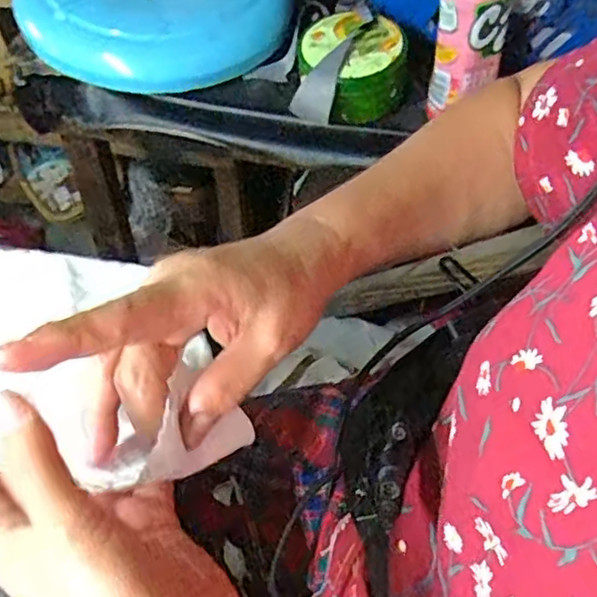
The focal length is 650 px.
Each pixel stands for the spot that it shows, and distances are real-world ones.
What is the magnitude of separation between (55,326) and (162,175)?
0.897 m

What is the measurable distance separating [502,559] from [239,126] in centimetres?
53.1

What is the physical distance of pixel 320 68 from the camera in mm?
602

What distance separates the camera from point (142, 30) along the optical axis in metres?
0.652

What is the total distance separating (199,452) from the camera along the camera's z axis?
27.9cm

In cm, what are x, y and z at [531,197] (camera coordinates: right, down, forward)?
(13.0, -5.6, 35.8)

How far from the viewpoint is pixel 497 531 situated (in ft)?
0.827

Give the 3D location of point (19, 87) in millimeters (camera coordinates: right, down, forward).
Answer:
(-290, -220, 699)

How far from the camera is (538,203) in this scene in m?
0.354

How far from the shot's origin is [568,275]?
0.868 feet

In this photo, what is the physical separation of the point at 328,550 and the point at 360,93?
1.322 feet

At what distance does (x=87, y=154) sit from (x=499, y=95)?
1.854 ft

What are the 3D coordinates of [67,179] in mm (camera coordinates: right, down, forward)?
(-384, -197, 1110)

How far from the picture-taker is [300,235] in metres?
0.312

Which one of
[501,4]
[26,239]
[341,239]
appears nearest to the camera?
[341,239]

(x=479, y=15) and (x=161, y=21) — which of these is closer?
(x=479, y=15)

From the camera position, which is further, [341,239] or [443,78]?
[443,78]

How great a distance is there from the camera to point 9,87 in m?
0.720

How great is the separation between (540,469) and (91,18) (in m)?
0.615

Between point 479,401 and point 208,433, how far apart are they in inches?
4.74

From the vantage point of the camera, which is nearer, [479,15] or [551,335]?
[551,335]

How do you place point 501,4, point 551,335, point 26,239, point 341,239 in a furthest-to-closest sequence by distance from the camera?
point 26,239 > point 501,4 > point 341,239 > point 551,335

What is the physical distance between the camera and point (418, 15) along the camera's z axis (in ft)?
2.122
